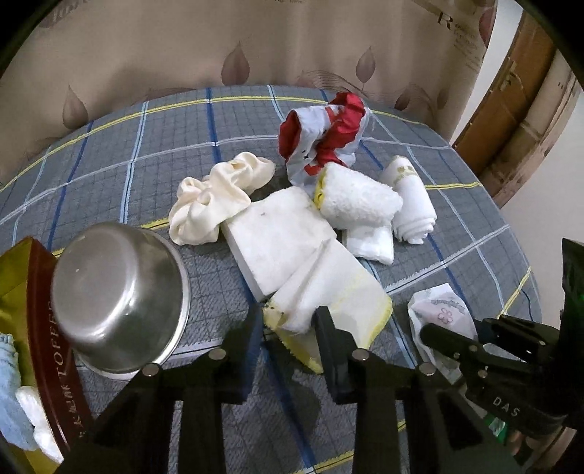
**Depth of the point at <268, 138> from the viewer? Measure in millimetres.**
253 mm

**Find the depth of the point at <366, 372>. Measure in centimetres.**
6.5 cm

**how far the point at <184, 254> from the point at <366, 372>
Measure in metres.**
0.149 m

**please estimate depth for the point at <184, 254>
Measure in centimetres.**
16.2 cm

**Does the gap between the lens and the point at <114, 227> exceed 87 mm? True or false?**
true

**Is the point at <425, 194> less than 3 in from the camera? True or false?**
false

